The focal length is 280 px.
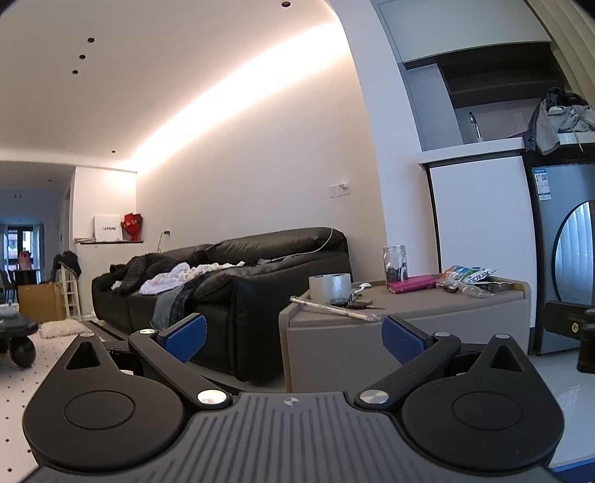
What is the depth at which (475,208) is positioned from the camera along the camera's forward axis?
39.55 inches

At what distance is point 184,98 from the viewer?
9.237ft

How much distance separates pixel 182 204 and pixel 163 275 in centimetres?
143.4

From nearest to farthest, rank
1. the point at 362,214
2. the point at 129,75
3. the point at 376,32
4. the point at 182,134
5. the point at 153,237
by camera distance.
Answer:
1. the point at 376,32
2. the point at 362,214
3. the point at 129,75
4. the point at 182,134
5. the point at 153,237

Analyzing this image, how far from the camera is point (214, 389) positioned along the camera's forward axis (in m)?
0.063

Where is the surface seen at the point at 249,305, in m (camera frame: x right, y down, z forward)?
(-0.169, 0.217, 1.038)

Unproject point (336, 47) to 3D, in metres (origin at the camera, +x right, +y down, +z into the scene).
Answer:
(0.369, -1.739, 1.926)

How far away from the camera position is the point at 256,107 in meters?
2.451

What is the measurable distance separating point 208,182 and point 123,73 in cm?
162.6

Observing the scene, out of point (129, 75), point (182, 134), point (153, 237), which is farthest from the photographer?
point (153, 237)

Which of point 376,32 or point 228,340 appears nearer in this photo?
point 228,340

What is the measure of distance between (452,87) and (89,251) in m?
4.542

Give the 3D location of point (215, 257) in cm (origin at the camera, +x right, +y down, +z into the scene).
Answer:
(-67.5, 7.9, 232.6)

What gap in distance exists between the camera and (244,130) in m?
2.548

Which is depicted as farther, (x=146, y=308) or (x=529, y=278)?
(x=146, y=308)

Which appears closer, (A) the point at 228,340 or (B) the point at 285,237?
(A) the point at 228,340

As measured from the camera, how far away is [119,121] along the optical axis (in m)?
2.933

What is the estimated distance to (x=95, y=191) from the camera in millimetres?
3548

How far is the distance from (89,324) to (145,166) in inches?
102.60

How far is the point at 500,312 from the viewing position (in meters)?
0.349

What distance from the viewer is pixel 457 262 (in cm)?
106.9

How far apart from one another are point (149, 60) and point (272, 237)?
220.9 centimetres

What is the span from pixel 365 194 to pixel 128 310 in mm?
1940
